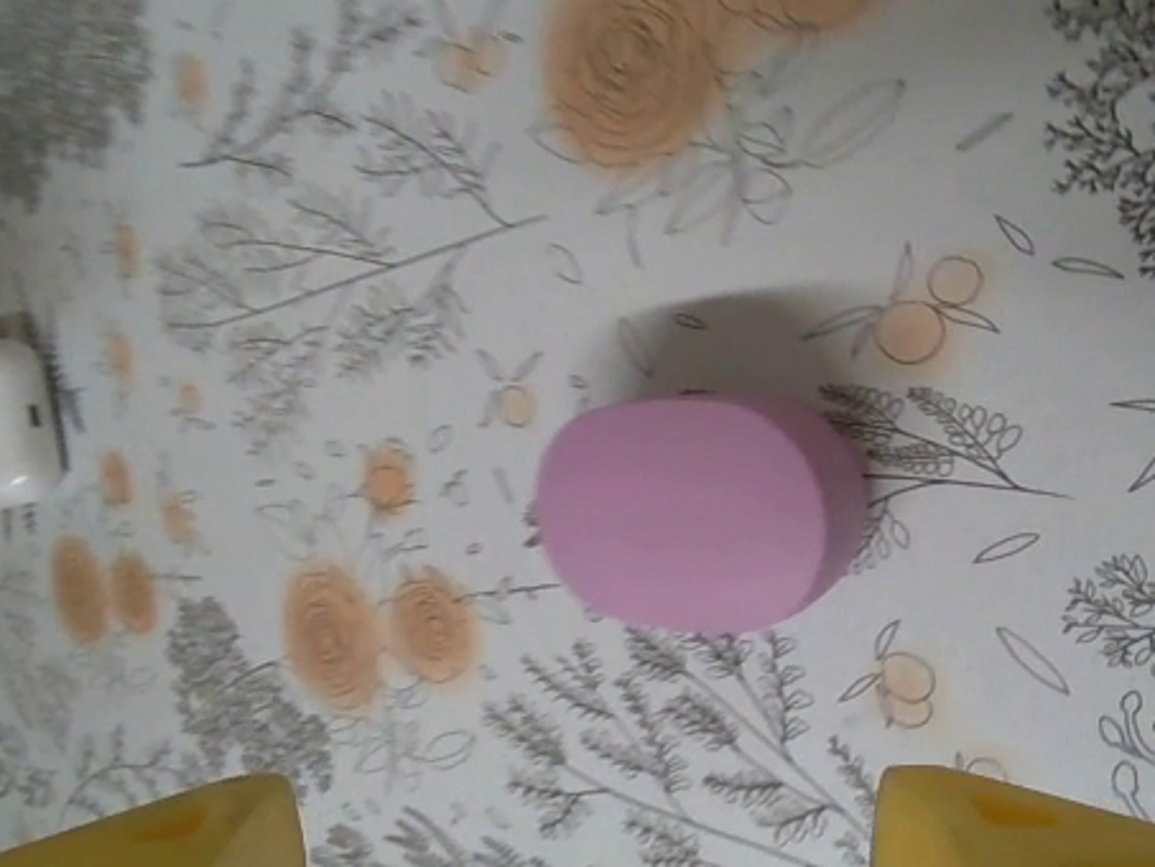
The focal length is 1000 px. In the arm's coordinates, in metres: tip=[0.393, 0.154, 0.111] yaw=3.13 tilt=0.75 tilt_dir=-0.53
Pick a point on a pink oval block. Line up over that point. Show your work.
Pink oval block: at (697, 513)
Going straight down, the gripper lands at: (941, 600)
Error right in the picture: about -0.032 m
Error up in the picture: about 0.016 m
Picture right, in the arm's axes = (cos(yaw), sin(yaw)) = (cos(3.13), sin(3.13)) = (-1.000, 0.012)
Picture up, in the arm's axes = (-sin(yaw), cos(yaw)) = (-0.012, -1.000)
Move = error right * picture right + error up * picture up = -0.032 * (-1.000, 0.012) + 0.016 * (-0.012, -1.000) = (0.032, -0.016) m
Target = tip + move = (0.393, 0.154) + (0.032, -0.016) = (0.425, 0.138) m
Distance to move = sqrt(0.032^2 + (-0.016)^2) = 0.036 m
Lined up before the move (within 0.02 m)? 0.036 >= 0.02, so no
